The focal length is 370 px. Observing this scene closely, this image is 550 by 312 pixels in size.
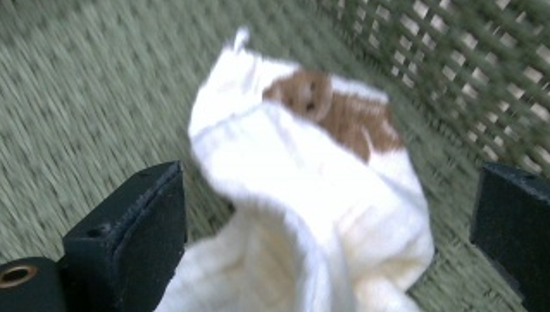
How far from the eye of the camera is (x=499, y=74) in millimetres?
137

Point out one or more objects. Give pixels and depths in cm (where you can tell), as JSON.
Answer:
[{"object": "cloth", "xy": [311, 211]}, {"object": "basket wall", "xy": [535, 56], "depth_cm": 12.1}]

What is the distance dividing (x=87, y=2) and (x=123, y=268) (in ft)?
0.69

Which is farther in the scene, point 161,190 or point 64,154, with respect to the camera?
point 64,154

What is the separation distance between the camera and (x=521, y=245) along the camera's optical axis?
7.7 centimetres

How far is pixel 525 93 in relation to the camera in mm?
132

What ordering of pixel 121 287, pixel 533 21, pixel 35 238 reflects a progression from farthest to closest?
pixel 35 238, pixel 533 21, pixel 121 287

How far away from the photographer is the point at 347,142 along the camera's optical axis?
0.17 m

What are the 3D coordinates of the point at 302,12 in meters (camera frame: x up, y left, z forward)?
(0.083, -0.016, 0.216)

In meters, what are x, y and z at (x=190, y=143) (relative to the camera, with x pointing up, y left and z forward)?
(0.006, 0.042, 0.188)

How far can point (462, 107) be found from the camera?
163 millimetres

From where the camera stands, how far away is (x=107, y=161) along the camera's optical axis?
0.19 metres

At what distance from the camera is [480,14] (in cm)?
13.1

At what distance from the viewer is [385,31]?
0.18 metres

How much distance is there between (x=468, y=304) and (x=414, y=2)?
0.429 ft

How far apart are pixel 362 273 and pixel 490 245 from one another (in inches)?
2.73

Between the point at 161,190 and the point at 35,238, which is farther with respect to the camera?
the point at 35,238

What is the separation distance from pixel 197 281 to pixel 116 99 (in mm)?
104
